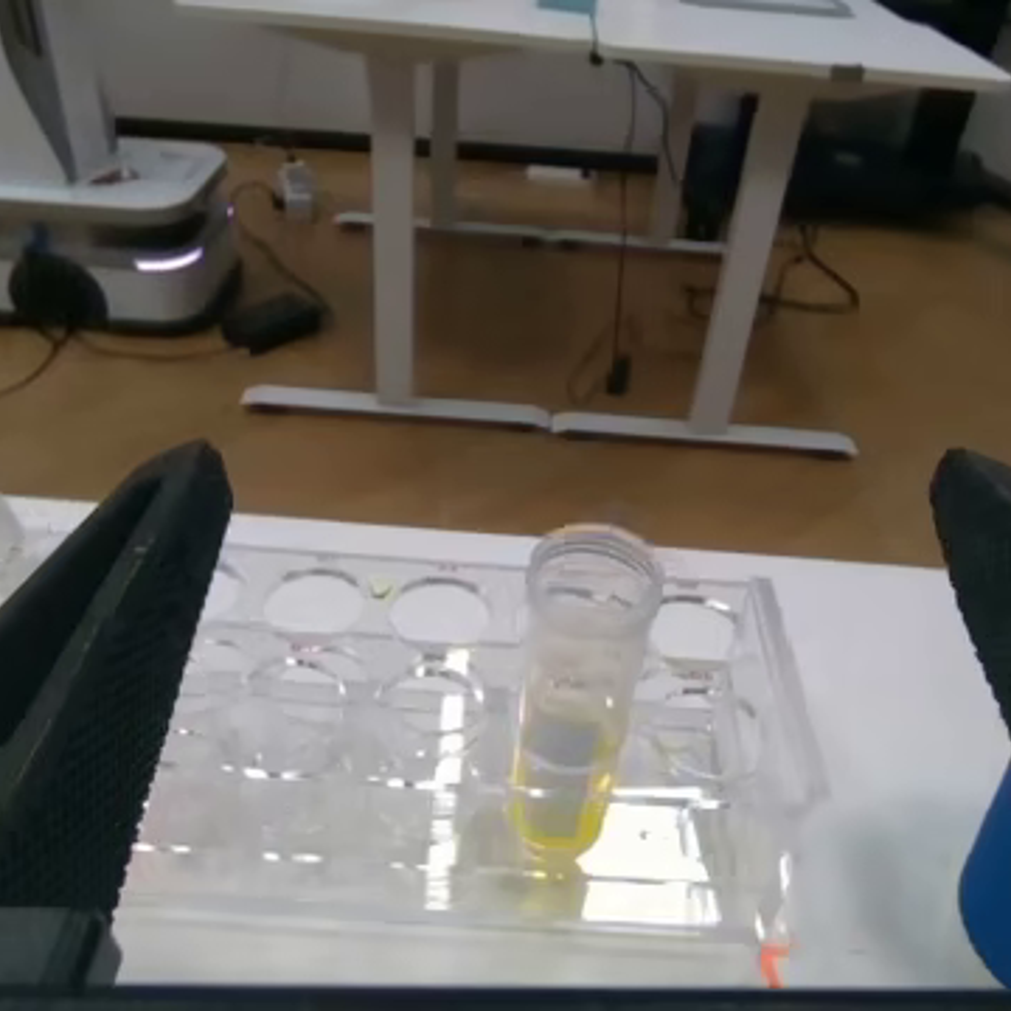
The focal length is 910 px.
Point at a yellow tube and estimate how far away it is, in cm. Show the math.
Position in the image: (579, 723)
Edges: (522, 680), (634, 708)
Span in the image = √((634 − 522)² + (708 − 680)²) = 115 px
Physical span ≈ 2.9 cm
Depth = focal length × physical span ÷ span in the image = 910 × 2.9 ÷ 115 = 22.9 cm
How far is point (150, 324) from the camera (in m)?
1.944
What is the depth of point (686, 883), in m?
0.279
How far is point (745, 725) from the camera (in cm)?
24.6
